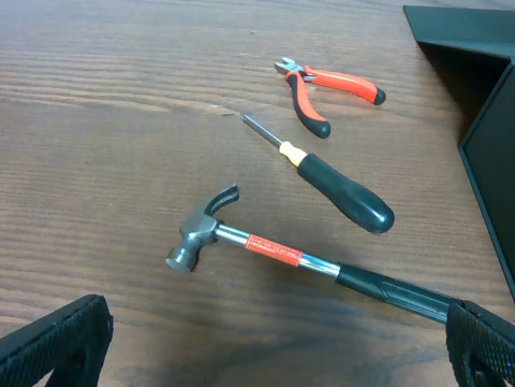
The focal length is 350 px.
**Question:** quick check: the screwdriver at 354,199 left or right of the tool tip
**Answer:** right

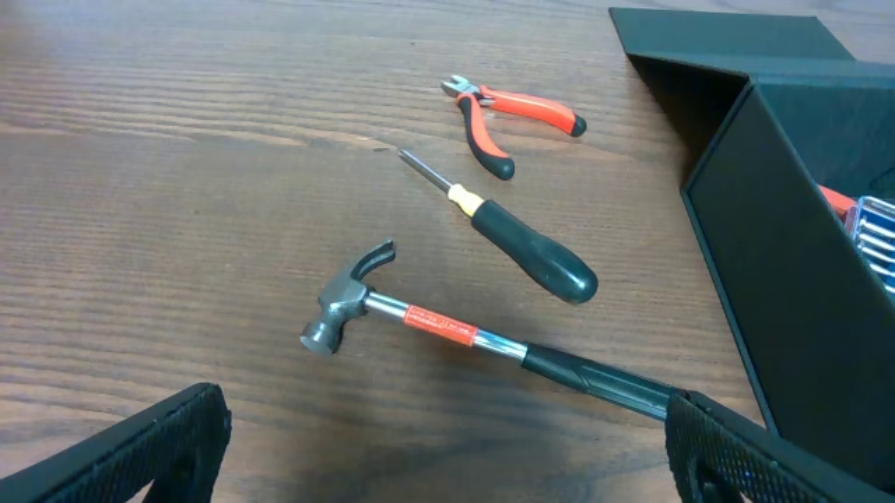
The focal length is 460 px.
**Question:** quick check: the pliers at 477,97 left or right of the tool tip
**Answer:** right

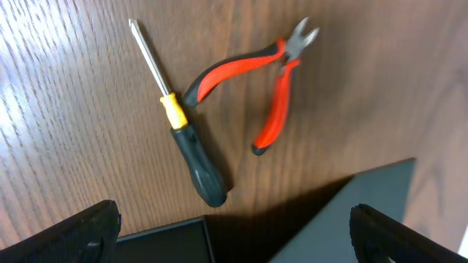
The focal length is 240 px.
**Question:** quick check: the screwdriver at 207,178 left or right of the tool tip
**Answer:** left

